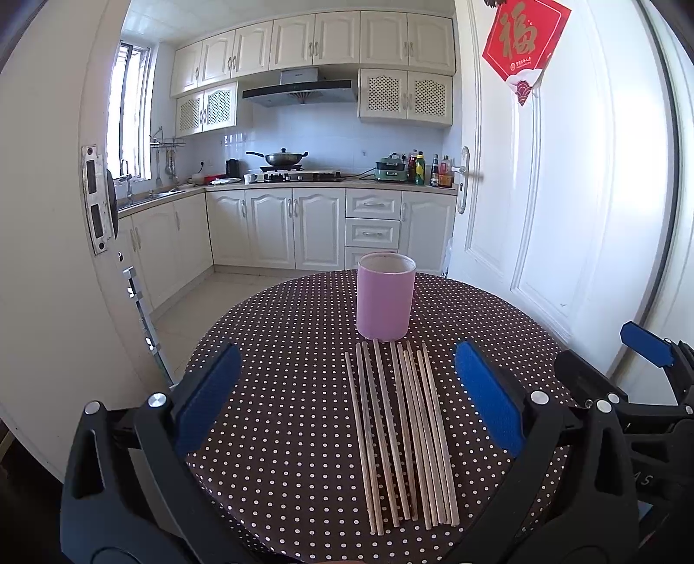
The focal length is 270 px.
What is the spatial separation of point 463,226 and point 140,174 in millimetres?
2495

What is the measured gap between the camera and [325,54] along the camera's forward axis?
62.46 inches

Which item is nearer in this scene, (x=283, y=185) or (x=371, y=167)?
(x=283, y=185)

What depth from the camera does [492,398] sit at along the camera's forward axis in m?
0.075

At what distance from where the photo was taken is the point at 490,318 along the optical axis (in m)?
0.421

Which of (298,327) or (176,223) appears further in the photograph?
(176,223)

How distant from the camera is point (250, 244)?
2101mm

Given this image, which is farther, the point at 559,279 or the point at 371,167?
the point at 371,167

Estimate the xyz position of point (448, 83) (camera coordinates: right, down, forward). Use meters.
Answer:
(0.789, -1.472, 1.671)

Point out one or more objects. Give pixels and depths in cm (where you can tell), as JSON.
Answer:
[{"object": "red paper hanging", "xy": [525, 41]}, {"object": "white door", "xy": [564, 195], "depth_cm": 40.1}, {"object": "round tabletop", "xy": [282, 347], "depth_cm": 35.5}, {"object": "stove", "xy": [307, 175], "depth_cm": 200.1}]

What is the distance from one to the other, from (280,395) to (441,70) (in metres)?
2.245

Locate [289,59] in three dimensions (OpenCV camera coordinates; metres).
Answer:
(-0.471, -1.647, 1.612)

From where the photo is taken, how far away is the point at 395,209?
1.878m

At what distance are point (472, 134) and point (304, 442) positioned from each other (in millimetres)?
973

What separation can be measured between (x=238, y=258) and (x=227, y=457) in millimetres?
2160

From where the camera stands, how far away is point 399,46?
4.950 feet

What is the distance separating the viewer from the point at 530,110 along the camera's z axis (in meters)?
0.454

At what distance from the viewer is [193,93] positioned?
1.823m
